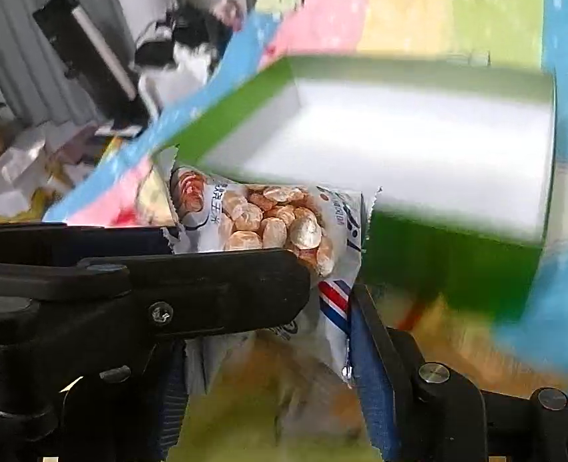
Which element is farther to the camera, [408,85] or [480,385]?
[408,85]

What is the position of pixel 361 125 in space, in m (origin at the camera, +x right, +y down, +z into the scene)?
(0.076, -0.101, 0.386)

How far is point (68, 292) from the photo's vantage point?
57 mm

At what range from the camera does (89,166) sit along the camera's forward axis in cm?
133.7

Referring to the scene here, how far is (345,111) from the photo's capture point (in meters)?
0.40

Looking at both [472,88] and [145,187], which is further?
[145,187]

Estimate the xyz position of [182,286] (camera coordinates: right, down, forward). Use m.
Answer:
(-0.019, 0.011, 0.077)

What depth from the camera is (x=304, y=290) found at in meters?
0.09

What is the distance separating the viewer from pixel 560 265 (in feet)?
0.72

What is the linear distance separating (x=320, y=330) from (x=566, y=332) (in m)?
0.17

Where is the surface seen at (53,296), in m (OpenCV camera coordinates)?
(-0.035, 0.011, 0.056)

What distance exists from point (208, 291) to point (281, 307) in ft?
0.07

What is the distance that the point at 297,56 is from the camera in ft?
1.27

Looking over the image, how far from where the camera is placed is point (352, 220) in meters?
0.11

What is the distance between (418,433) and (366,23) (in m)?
0.54

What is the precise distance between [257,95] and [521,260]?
28.7cm

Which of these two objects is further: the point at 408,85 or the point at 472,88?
the point at 408,85

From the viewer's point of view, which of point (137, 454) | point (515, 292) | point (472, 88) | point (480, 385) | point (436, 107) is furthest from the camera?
point (436, 107)

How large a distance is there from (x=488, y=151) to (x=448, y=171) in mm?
45

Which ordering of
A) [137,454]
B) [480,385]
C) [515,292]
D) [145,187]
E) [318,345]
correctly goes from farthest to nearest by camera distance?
[145,187] > [515,292] > [480,385] > [318,345] > [137,454]

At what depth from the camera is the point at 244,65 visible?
0.53m

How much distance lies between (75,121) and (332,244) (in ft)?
6.55

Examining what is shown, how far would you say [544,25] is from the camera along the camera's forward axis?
38.4cm
